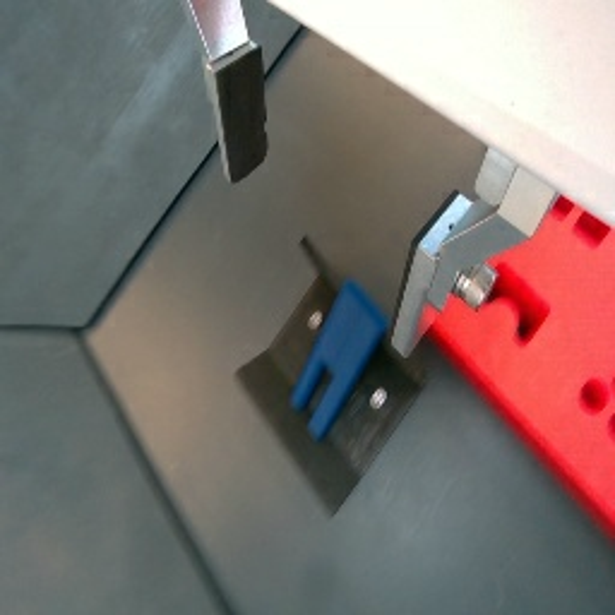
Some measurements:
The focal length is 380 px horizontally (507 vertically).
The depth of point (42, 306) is 0.398 m.
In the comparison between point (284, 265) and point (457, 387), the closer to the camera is point (457, 387).
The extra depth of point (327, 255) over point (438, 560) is 0.067 m.
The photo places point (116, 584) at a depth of 0.307 m.
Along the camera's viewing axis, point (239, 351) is 0.367 m out.
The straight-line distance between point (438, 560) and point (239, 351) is 0.218 m.
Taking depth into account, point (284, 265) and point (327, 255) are 0.043 m apart.
